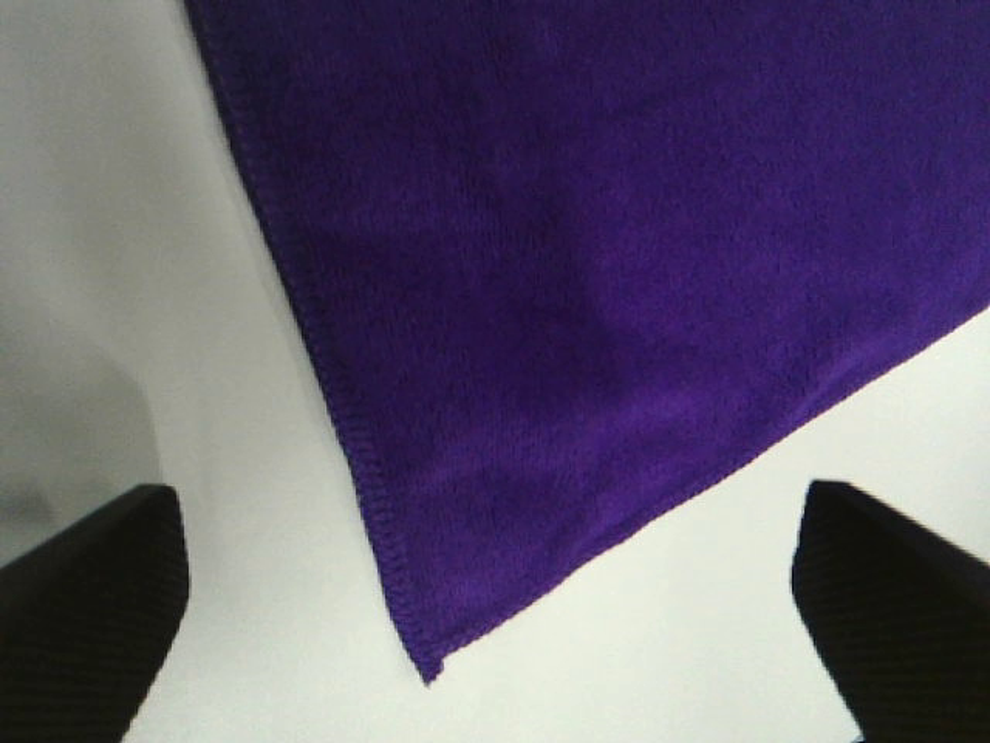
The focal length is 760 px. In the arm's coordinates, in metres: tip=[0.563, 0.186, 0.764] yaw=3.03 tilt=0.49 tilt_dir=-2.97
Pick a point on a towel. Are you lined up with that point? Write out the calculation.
Towel: at (593, 246)
Spot straight below the gripper: (400, 453)
Gap right in the picture ≈ 0.049 m
Gap up in the picture ≈ 0.040 m
Picture right, in the arm's axes = (cos(yaw), sin(yaw)) = (cos(3.03), sin(3.03)) = (-0.994, 0.111)
Picture up, in the arm's axes = (-sin(yaw), cos(yaw)) = (-0.111, -0.994)
Move = gap right × picture right + gap up × picture up = 0.049 × (-0.994, 0.111) + 0.040 × (-0.111, -0.994) = (-0.053, -0.034) m
New position = tip + move = (0.563, 0.186) + (-0.053, -0.034) = (0.510, 0.152) m
Distance to move = √((-0.053)² + (-0.034)²) = 0.063 m
Lined up (within 0.02 m)? 0.063 ≥ 0.02, so no
